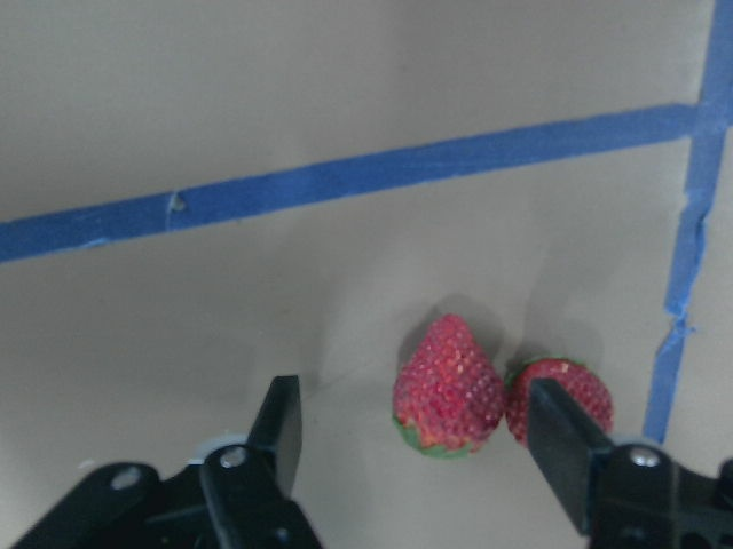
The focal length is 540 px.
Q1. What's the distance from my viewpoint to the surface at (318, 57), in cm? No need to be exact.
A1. About 12 cm

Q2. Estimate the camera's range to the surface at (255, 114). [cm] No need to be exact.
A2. About 12 cm

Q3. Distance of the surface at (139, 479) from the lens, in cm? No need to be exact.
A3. About 10 cm

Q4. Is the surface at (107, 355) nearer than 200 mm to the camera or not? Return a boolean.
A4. True

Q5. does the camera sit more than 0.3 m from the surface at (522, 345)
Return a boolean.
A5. False

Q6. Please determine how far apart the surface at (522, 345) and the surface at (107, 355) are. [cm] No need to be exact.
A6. About 12 cm

